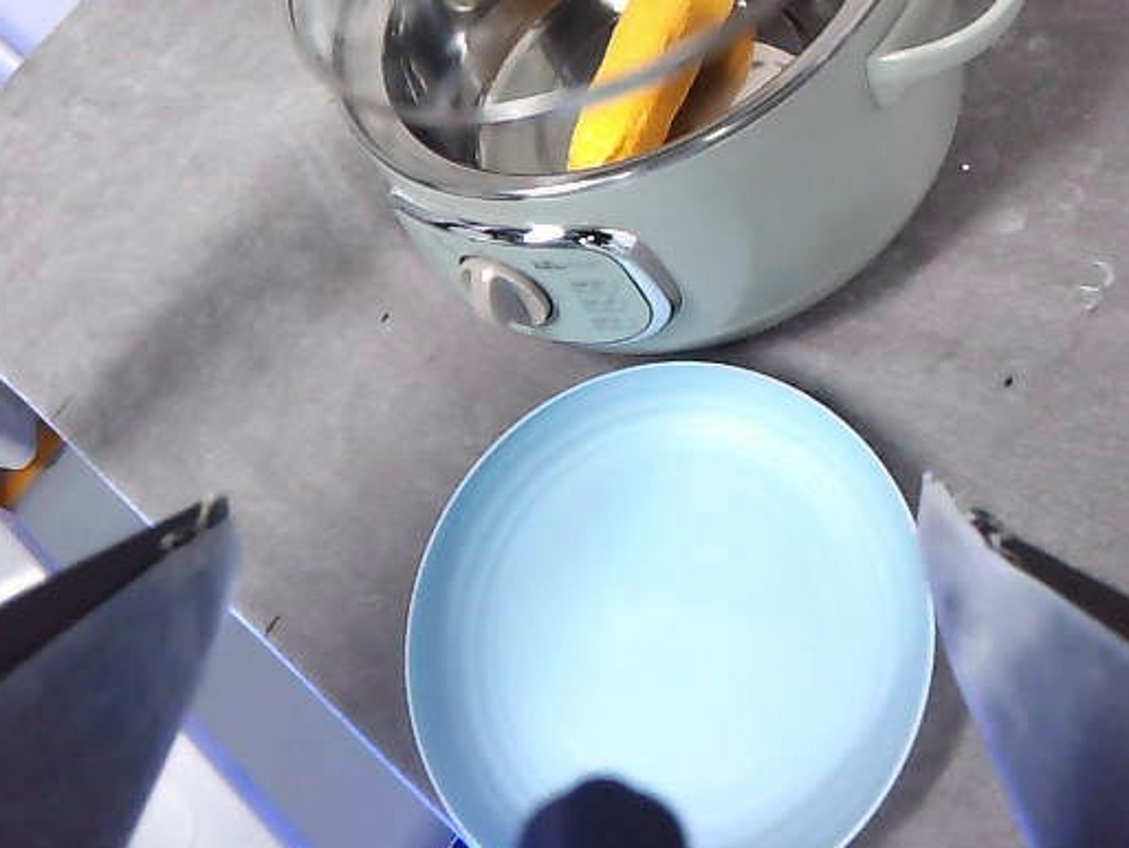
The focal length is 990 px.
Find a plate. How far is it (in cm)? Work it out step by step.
Pixel: (670, 593)
Endpoints: (670, 364), (670, 807)
Size in the image = 807 - 364 = 443 px
True size ≈ 16.5 cm
Depth = focal length · true size / size in the image = 990 · 16.5 / 443 = 36.9 cm
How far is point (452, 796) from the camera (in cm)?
36.2
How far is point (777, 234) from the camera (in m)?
0.356
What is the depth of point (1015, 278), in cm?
39.6
